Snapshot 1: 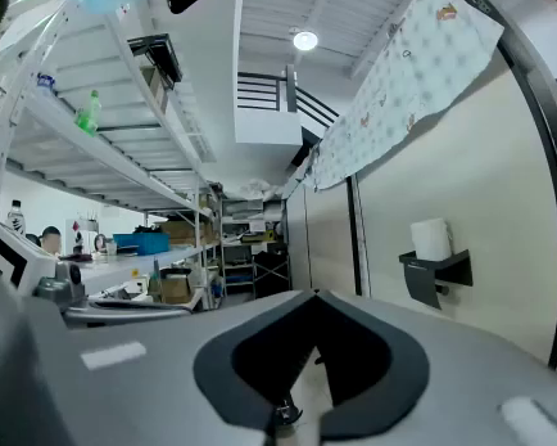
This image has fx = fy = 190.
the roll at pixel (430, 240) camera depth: 392 mm.
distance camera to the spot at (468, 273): 327 mm.
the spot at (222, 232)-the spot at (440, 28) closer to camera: The spot at (440, 28).
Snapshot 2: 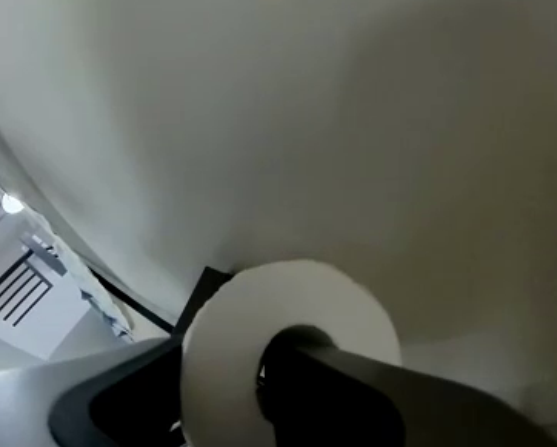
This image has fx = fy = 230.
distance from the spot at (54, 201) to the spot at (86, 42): 354 mm.
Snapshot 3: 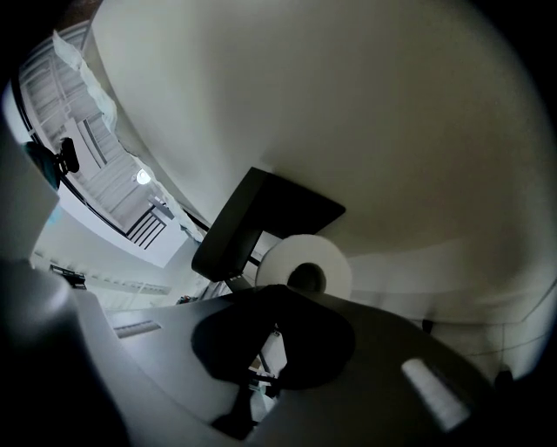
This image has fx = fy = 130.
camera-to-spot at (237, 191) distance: 99 mm.
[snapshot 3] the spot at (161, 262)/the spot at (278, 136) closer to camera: The spot at (278, 136).
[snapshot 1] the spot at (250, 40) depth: 3478 mm.
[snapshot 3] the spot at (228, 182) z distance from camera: 170 mm.
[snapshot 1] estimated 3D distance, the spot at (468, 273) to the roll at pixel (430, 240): 131 mm.
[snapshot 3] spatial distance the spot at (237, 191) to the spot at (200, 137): 84 mm.
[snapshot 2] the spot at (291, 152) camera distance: 74 mm.
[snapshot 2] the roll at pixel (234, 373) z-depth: 78 mm.
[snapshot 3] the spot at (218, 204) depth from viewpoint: 286 mm.
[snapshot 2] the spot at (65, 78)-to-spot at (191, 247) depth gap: 91 mm.
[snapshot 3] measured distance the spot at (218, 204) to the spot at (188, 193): 180 mm.
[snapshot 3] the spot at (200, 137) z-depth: 114 mm.
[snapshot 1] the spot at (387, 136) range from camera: 582 mm.
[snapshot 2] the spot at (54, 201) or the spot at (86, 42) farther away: The spot at (54, 201).
